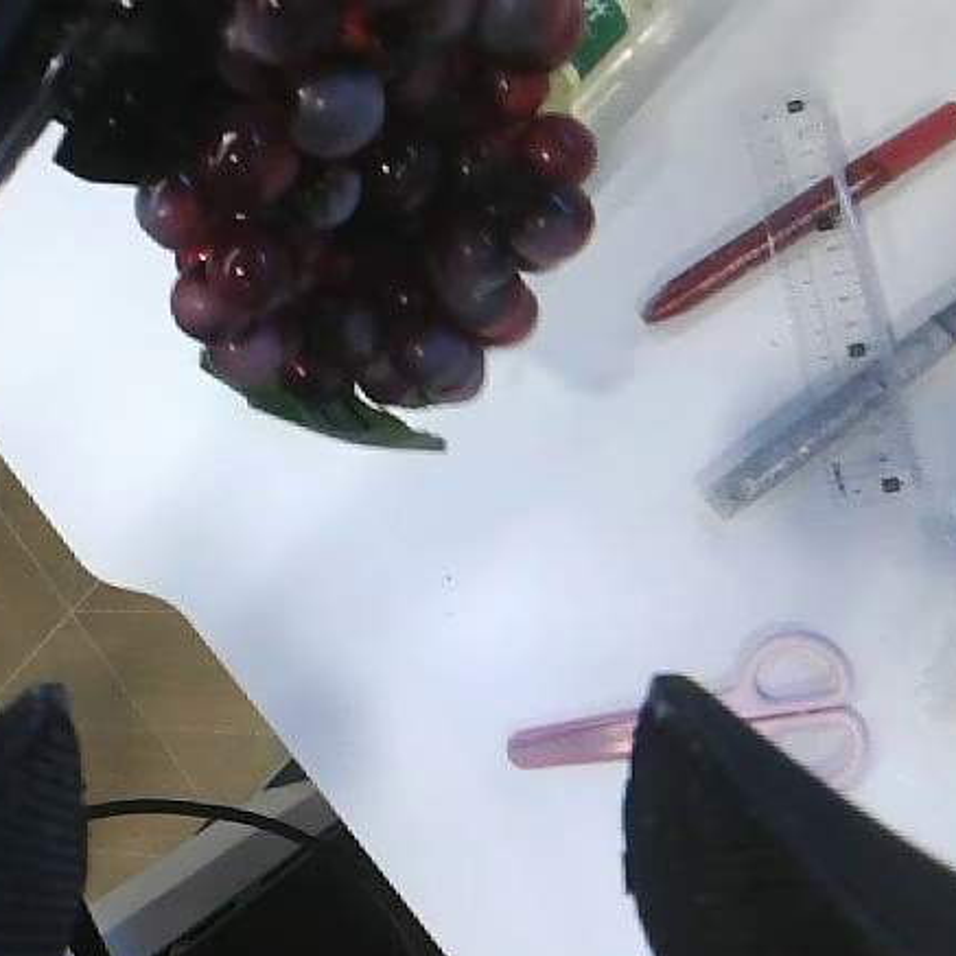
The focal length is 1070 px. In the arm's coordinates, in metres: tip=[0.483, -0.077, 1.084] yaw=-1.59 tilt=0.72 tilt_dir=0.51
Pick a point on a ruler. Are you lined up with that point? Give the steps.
Ruler: at (836, 287)
Going straight down, the gripper lands at: (668, 684)
Offset right in the picture ≈ 0.068 m
Offset up in the picture ≈ 0.141 m
Picture right, in the arm's axes = (cos(yaw), sin(yaw)) = (cos(-1.59), sin(-1.59)) = (-0.019, -1.000)
Picture up, in the arm's axes = (-sin(yaw), cos(yaw)) = (1.000, -0.019)
Move = offset right × picture right + offset up × picture up = 0.068 × (-0.019, -1.000) + 0.141 × (1.000, -0.019) = (0.140, -0.071) m
Target = tip + move = (0.483, -0.077) + (0.140, -0.071) = (0.623, -0.148) m
Length of the move = √(0.140² + (-0.071)²) = 0.157 m
Lined up (within 0.02 m)? 0.157 ≥ 0.02, so no
